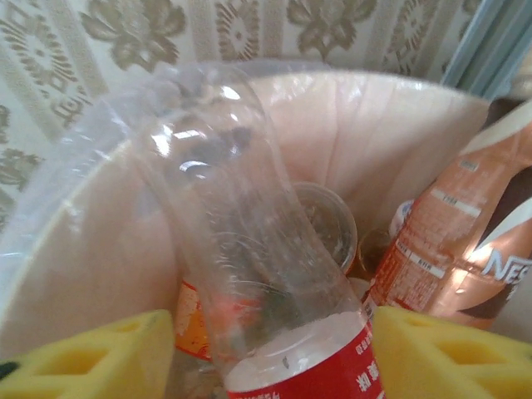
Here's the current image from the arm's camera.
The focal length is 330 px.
| the bin at (75, 258) side-to-side offset from the jaws | 8.2 cm left |
| fingers to the bin at (75, 258) forward along the gripper's axis | 4.2 cm |
